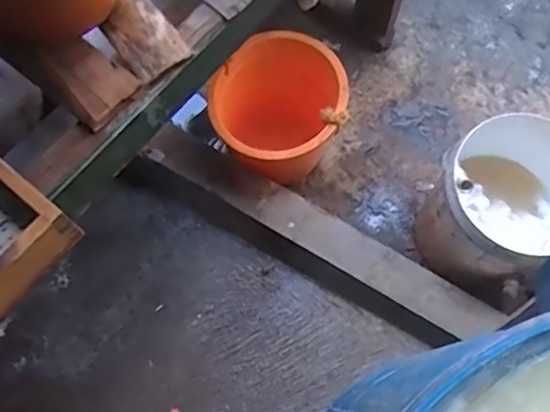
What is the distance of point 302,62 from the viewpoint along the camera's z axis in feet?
4.410

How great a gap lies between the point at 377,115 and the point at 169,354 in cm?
83.9

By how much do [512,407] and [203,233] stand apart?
1.017 m

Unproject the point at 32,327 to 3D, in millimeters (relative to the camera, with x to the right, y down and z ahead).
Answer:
(-573, 288, 1339)

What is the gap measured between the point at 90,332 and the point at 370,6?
1135mm

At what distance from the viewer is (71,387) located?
4.325ft

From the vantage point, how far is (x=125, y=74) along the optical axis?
2.672 ft

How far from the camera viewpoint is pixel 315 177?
1.522 m

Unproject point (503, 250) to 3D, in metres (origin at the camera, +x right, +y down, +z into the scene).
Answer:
(0.463, 0.091, 1.150)

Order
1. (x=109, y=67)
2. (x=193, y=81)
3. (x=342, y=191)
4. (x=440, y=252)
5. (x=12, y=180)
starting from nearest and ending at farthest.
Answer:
(x=12, y=180), (x=109, y=67), (x=193, y=81), (x=440, y=252), (x=342, y=191)

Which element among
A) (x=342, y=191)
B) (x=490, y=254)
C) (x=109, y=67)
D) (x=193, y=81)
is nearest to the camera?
(x=109, y=67)

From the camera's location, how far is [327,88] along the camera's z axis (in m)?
1.391

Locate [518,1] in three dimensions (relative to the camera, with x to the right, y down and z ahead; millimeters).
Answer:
(741, -623, 1723)

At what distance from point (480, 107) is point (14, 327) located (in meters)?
1.336

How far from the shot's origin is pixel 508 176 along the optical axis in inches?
50.32

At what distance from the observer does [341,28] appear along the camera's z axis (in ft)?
5.465

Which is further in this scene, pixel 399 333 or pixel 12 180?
pixel 399 333

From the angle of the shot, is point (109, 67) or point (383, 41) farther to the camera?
point (383, 41)

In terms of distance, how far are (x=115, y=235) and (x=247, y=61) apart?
53.4cm

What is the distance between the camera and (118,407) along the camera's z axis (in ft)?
4.300

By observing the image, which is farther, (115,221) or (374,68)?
(374,68)

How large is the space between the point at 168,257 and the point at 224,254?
138mm

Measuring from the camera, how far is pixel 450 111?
1.584m
